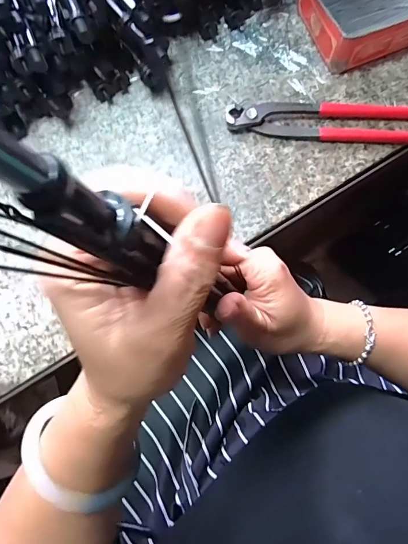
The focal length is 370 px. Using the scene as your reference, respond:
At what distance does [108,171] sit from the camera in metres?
0.374

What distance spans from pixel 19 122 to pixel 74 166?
72 millimetres

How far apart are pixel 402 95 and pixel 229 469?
0.412 metres

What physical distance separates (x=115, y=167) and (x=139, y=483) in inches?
14.11

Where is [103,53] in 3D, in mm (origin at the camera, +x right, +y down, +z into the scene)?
(-96, -210, 354)

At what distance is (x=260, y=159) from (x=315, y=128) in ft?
0.206

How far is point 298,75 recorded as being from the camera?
38.0 cm

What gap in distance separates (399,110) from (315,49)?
10.9 cm

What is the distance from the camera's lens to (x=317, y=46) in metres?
0.378

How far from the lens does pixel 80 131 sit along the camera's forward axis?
38.6 cm

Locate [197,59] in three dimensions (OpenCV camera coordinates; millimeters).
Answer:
(-6, -228, 390)

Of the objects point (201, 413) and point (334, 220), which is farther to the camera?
point (334, 220)

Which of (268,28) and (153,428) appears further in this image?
(153,428)

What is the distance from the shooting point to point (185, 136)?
1.240ft

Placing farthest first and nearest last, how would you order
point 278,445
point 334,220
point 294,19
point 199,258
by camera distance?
point 334,220
point 294,19
point 278,445
point 199,258

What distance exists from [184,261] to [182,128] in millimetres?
291

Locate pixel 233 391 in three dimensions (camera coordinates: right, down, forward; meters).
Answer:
(0.034, 0.136, 0.432)

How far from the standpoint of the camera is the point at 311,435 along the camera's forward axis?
0.966ft

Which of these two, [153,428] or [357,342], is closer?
[357,342]

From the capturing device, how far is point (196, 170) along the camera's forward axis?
37.1cm

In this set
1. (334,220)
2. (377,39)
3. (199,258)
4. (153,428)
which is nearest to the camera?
(199,258)

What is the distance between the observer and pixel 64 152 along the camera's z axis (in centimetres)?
38.2

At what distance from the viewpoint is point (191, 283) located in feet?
0.422
